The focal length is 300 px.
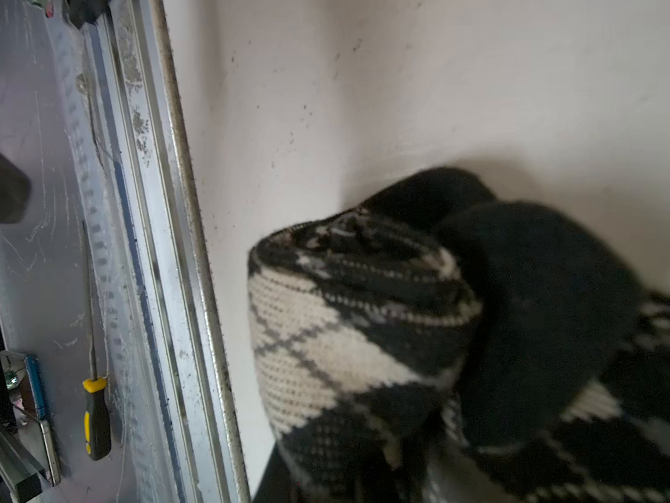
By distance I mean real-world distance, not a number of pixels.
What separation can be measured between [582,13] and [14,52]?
40.0 centimetres

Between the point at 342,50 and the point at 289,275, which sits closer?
the point at 289,275

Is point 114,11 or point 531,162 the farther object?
point 114,11

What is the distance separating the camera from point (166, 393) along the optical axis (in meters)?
0.19

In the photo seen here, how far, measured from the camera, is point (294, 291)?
6.4cm

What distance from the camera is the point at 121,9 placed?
6.12 inches

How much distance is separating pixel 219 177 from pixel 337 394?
10.7 centimetres

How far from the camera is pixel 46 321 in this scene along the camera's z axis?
1.011 ft

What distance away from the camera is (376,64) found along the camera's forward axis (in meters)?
0.09

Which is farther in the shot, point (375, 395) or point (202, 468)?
point (202, 468)

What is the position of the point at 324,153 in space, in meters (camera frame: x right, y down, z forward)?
(-0.004, -0.031, 0.102)

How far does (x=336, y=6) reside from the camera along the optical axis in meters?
0.09

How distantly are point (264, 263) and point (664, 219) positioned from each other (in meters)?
0.08

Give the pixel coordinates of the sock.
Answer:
(349, 346)

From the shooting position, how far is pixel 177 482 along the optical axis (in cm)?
19.6

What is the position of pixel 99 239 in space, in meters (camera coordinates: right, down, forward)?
(-0.164, -0.008, 0.204)

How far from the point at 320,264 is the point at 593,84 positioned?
67 millimetres

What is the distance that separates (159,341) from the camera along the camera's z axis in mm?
182
